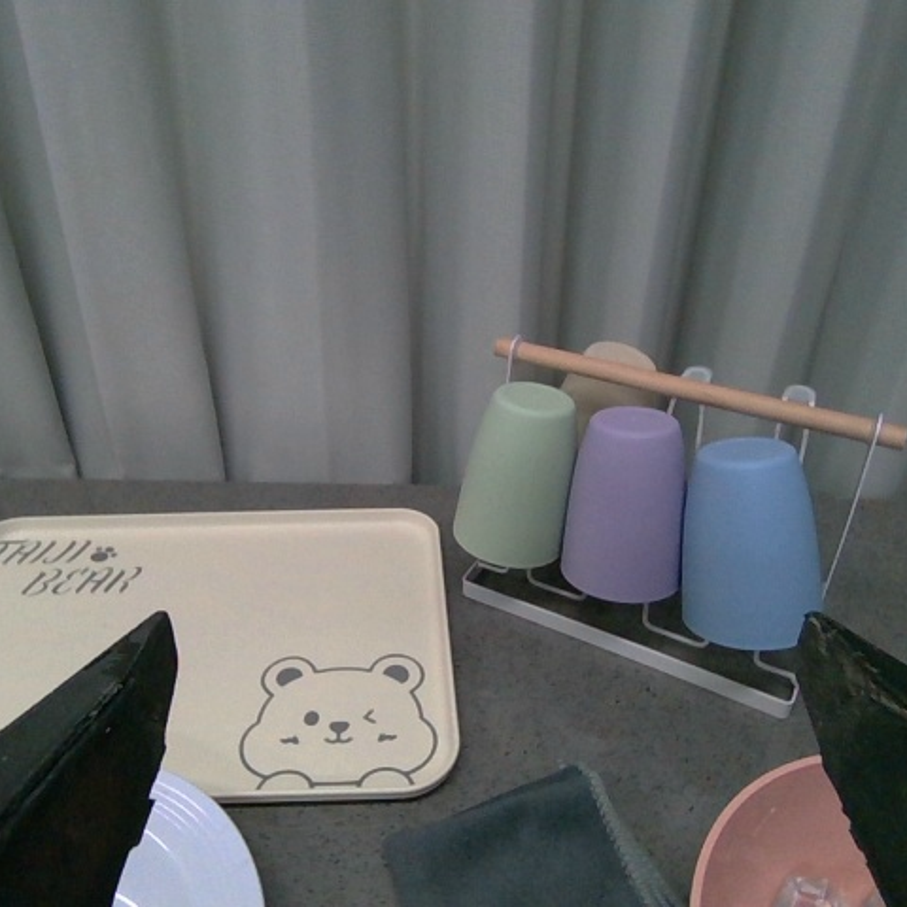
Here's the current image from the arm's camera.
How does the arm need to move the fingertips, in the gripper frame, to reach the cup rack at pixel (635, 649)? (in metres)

Right 0.143 m / down 0.291 m / forward 0.298 m.

